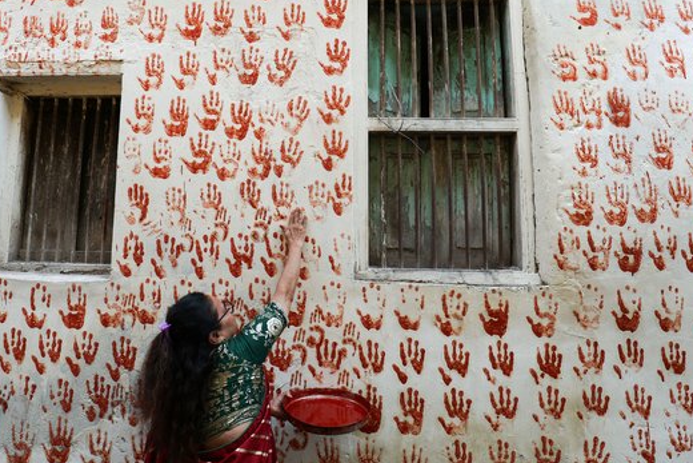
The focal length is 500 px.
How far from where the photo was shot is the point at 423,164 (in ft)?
9.82

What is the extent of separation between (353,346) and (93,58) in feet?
7.55

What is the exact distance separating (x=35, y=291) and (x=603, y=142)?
132 inches

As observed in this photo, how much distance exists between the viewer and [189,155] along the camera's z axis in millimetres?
2854

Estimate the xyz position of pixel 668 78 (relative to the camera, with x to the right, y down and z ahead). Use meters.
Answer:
(1.85, -0.89, 2.92)

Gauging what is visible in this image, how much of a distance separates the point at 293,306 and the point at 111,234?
130 cm

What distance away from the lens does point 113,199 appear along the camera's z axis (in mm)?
3110

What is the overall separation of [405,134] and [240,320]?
4.73 ft

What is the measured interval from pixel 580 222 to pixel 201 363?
212 cm

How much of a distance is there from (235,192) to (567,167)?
6.19 feet

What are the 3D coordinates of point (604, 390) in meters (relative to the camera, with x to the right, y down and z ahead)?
(1.35, 0.83, 2.70)

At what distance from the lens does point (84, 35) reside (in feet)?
9.66

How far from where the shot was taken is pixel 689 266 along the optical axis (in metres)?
2.79

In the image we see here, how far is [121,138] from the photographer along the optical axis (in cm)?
286

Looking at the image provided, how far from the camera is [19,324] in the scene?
278 centimetres

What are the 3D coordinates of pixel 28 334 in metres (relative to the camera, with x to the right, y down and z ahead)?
(-1.81, 0.58, 2.78)

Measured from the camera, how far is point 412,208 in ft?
9.77

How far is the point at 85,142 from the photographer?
3.16 m
